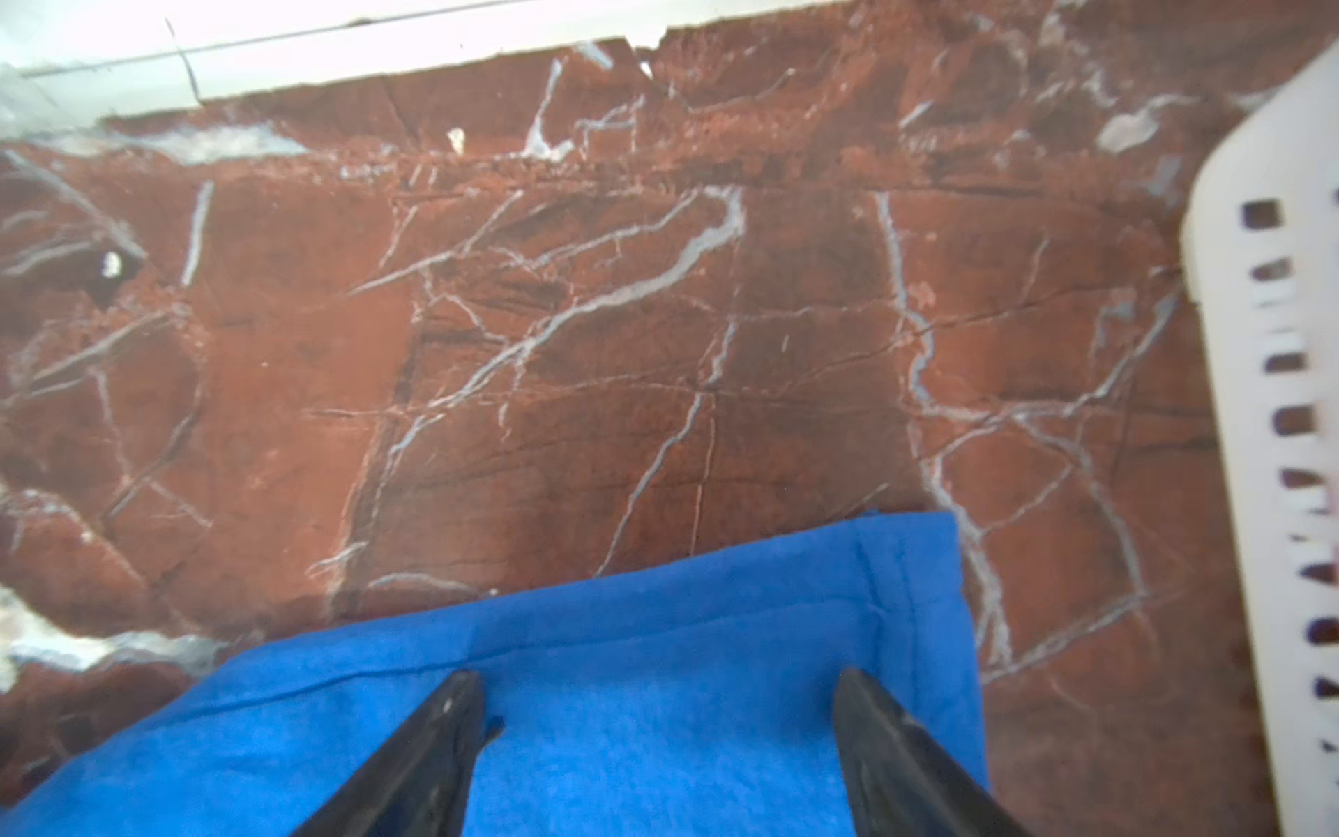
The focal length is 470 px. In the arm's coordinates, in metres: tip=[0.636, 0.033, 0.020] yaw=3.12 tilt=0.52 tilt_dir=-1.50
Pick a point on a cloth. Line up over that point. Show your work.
Cloth: at (662, 678)
Going straight down, the gripper lands at: (648, 689)
Offset right in the image ~ 0.003 m
Offset up in the image ~ 0.002 m
Image right, in the arm's axes = (cos(yaw), sin(yaw)) = (cos(3.12), sin(3.12)) = (-1.000, 0.022)
Image up, in the arm's axes = (-sin(yaw), cos(yaw)) = (-0.022, -1.000)
Move = offset right * image right + offset up * image up = 0.003 * (-1.000, 0.022) + 0.002 * (-0.022, -1.000) = (-0.003, -0.002) m
Target = tip + move = (0.636, 0.033) + (-0.003, -0.002) = (0.633, 0.031) m
Distance to move = sqrt((-0.003)**2 + (-0.002)**2) = 0.004 m
Lined up to begin with (within 0.02 m)? 0.004 < 0.02, so yes
